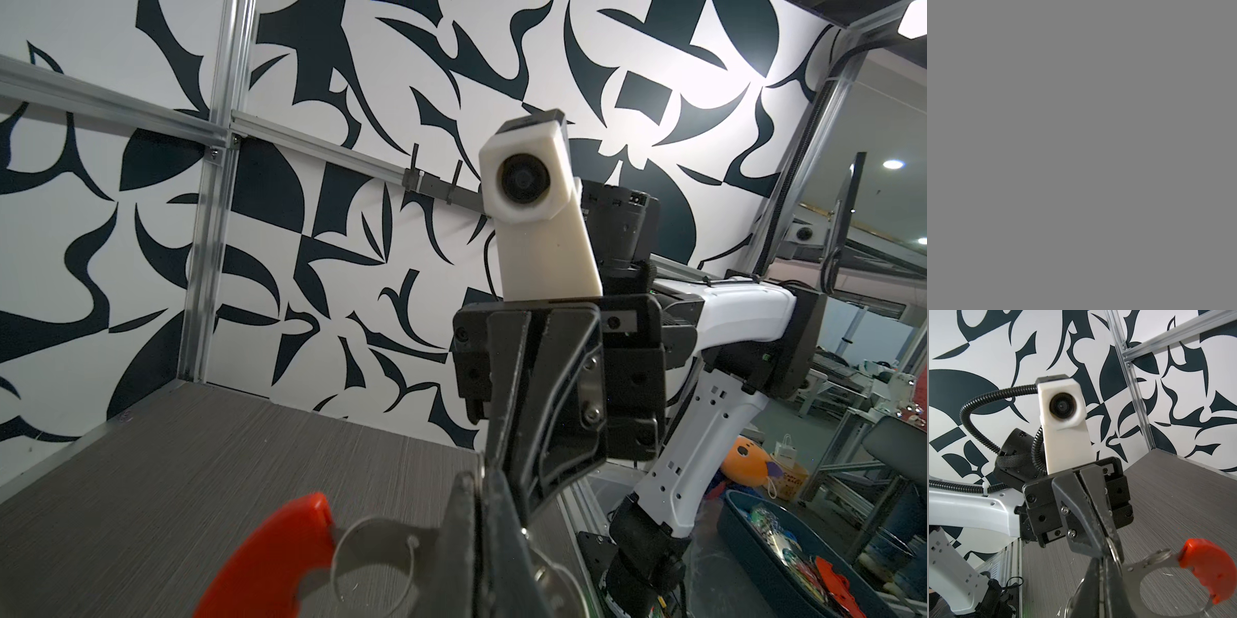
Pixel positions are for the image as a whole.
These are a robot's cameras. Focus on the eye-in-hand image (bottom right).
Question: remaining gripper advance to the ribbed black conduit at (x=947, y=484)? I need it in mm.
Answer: Roughly 163 millimeters ahead of the tips.

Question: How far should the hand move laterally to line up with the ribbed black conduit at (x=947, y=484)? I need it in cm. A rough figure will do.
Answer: Roughly 23 centimeters to the left for the ribbed black conduit at (x=947, y=484).

